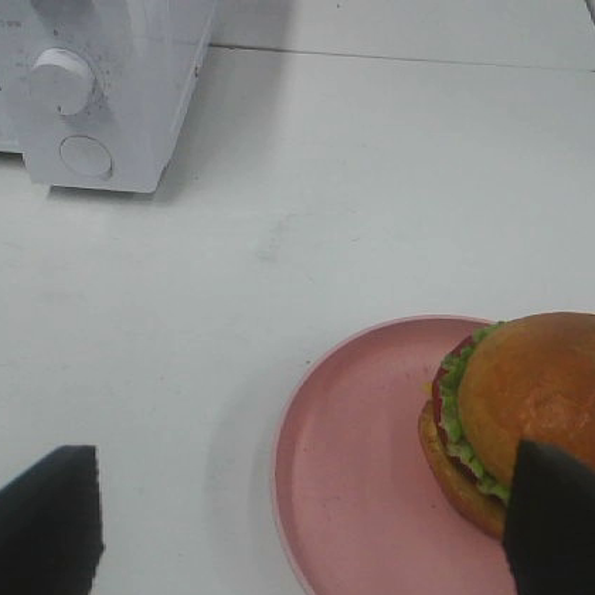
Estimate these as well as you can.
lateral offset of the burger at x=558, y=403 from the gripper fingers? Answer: For the burger at x=558, y=403: 113 mm to the right.
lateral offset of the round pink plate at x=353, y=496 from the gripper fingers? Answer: For the round pink plate at x=353, y=496: 31 mm to the right.
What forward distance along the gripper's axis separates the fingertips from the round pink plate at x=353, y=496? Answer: Close to 217 mm.
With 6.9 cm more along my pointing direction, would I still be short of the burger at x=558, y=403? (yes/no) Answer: yes
